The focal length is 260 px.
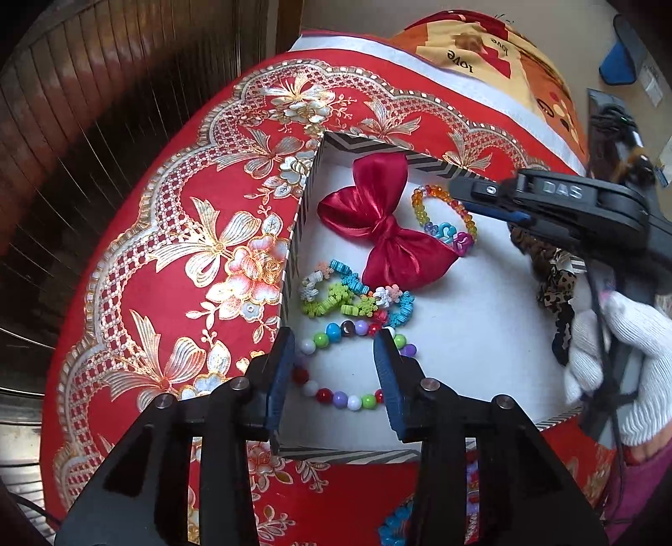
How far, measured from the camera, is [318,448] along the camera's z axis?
0.398 ft

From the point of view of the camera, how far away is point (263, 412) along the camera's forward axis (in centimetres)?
7.0

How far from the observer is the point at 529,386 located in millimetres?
170

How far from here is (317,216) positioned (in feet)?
0.619

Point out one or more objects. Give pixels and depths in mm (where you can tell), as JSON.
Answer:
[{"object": "bead necklace", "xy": [348, 399]}, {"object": "glossy crimson satin bow", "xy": [384, 229], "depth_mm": 179}, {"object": "striped box", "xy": [313, 177], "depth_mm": 180}]

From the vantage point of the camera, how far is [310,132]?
24.1cm

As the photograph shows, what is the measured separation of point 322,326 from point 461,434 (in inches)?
4.57

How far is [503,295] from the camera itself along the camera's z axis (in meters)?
0.201

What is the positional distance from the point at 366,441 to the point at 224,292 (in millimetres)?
135

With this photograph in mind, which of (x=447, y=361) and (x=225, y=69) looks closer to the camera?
(x=447, y=361)

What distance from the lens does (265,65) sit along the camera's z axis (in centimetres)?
26.7

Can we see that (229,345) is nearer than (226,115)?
Yes

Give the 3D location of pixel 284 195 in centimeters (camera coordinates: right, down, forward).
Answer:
(-4.0, -6.5, 20.3)

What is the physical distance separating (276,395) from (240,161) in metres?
0.206

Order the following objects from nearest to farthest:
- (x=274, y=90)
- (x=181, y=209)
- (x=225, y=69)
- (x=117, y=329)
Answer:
(x=117, y=329) < (x=181, y=209) < (x=274, y=90) < (x=225, y=69)

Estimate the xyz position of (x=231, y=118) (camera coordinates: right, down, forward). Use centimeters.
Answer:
(-11.3, -17.6, 23.5)

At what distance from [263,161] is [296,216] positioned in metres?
0.104

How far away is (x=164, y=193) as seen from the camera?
0.186 meters
